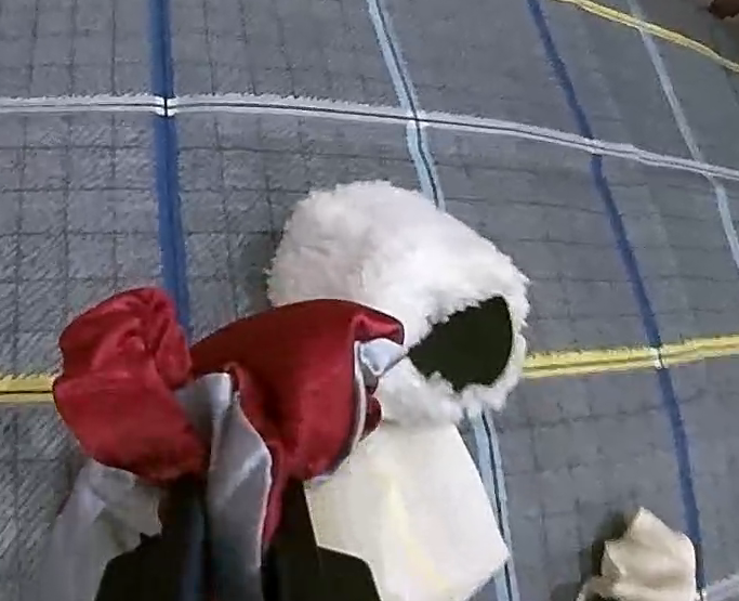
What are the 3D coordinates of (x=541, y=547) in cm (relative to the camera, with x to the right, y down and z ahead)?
(6.5, 8.7, 22.4)

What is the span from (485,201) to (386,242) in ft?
0.346

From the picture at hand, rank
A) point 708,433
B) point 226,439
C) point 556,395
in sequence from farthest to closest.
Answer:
1. point 708,433
2. point 556,395
3. point 226,439

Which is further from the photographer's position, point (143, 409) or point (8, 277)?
point (8, 277)

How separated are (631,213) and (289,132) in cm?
17.6

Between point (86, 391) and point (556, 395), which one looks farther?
point (556, 395)

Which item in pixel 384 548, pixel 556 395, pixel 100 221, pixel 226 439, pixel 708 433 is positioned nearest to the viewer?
pixel 226 439

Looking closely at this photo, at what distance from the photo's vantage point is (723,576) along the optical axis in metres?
0.254

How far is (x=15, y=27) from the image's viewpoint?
0.732 ft

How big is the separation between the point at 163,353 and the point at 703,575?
25.6 cm

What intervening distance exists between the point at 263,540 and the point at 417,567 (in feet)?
0.318

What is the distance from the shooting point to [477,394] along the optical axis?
18.6 cm

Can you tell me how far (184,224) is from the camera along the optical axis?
220mm

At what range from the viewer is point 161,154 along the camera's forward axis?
0.744 feet

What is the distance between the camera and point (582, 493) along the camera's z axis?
0.240 metres

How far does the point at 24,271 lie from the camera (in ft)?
0.628

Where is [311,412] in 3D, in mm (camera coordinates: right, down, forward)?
(-10, 19, 111)

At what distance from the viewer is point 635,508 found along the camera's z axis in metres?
0.247

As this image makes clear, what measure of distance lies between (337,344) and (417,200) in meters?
0.091

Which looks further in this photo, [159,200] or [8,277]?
[159,200]

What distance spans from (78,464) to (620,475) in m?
0.203

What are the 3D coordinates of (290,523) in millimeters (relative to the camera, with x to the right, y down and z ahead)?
(-12, 35, 99)

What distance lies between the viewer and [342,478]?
0.581 ft
